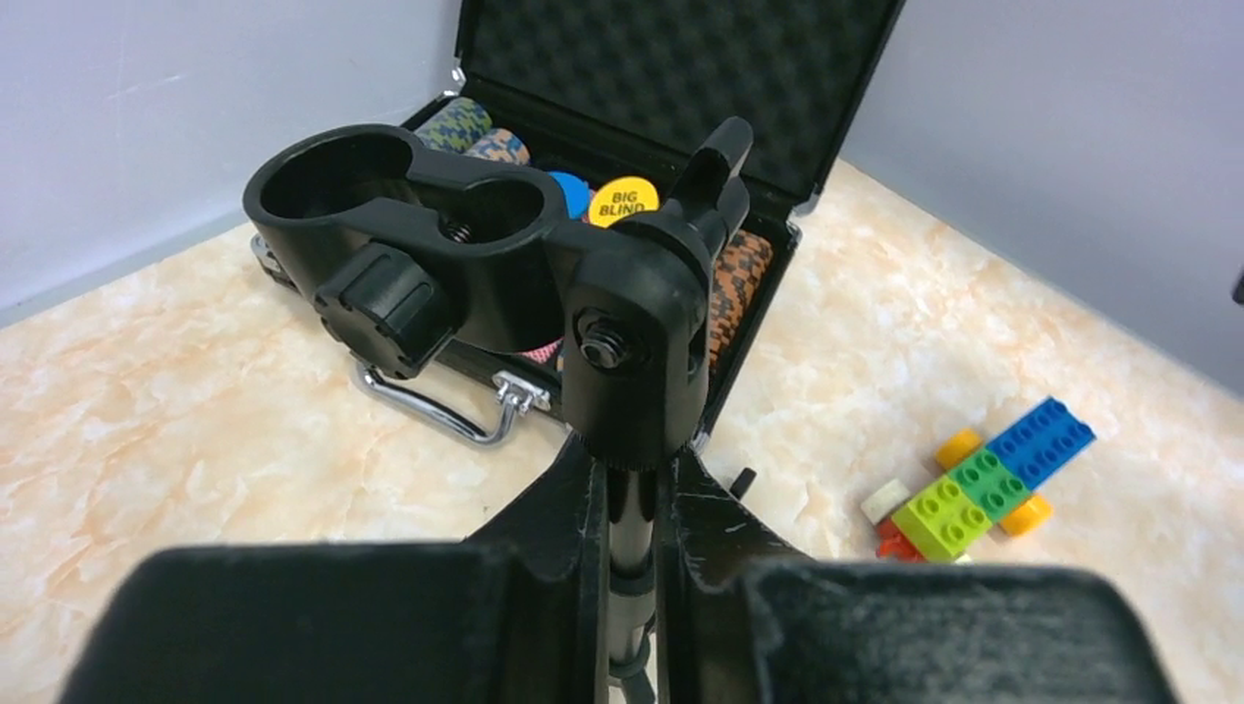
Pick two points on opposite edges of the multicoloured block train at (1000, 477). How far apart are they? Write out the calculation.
True span: about 13.5 cm
Edge pixels: (878, 536), (1093, 434)
Span in the image = sqrt((1093 - 878)^2 + (536 - 434)^2) = 238 px
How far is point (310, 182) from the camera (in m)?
0.101
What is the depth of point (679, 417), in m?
0.094
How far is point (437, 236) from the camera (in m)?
0.085
